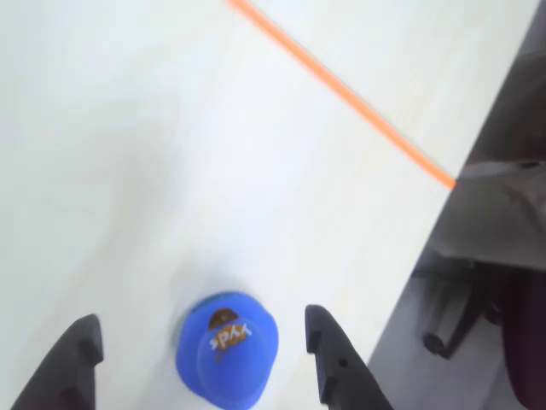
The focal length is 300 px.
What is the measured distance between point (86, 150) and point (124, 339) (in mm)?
130

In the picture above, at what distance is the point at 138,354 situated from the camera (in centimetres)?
20.7

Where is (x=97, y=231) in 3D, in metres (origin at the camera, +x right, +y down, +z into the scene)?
(-0.102, 0.005, 0.199)

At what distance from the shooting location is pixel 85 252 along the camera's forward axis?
19.6 centimetres

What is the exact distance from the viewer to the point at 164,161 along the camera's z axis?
21.6cm

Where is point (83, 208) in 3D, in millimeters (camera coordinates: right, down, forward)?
(-110, -10, 197)

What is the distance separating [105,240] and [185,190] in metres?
0.06

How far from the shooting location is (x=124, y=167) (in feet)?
0.68

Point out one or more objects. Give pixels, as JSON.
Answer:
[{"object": "small rounded blue toy duck", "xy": [228, 349]}, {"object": "pale wooden counter", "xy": [129, 154]}]

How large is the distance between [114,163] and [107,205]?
0.03m

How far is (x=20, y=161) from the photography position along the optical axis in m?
0.19

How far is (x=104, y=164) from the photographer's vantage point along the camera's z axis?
20.2 centimetres

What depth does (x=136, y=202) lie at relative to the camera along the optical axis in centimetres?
20.8

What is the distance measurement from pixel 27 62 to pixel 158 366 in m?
0.22

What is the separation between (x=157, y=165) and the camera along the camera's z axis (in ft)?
0.70
